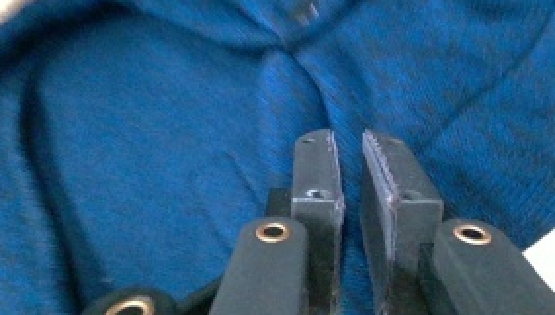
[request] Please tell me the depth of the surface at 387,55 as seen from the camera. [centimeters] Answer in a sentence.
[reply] The range from the camera to the surface at 387,55 is 13.5 centimetres.
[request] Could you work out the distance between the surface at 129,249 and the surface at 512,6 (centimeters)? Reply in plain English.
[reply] Straight-line distance, the surface at 129,249 to the surface at 512,6: 14.6 centimetres.
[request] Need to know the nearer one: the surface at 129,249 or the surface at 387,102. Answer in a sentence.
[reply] Comparing how far the surface at 129,249 and the surface at 387,102 are from the camera, the nearer is the surface at 387,102.
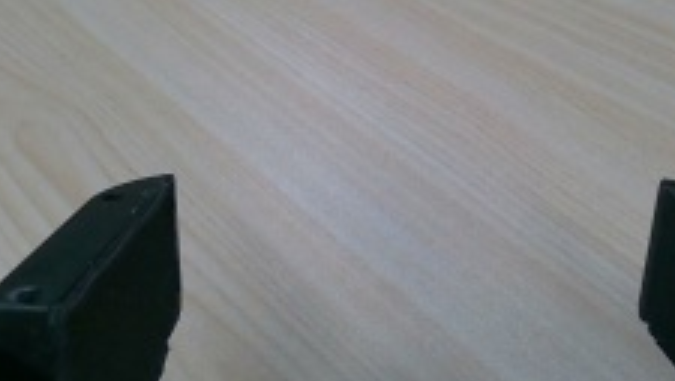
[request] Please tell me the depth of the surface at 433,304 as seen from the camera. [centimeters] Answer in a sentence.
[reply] The range from the camera to the surface at 433,304 is 14.6 centimetres.
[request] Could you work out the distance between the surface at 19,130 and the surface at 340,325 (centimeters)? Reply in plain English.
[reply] Straight-line distance, the surface at 19,130 to the surface at 340,325: 10.9 centimetres.
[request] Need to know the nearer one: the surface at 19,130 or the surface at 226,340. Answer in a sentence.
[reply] Comparing how far the surface at 19,130 and the surface at 226,340 are from the camera, the nearer is the surface at 226,340.
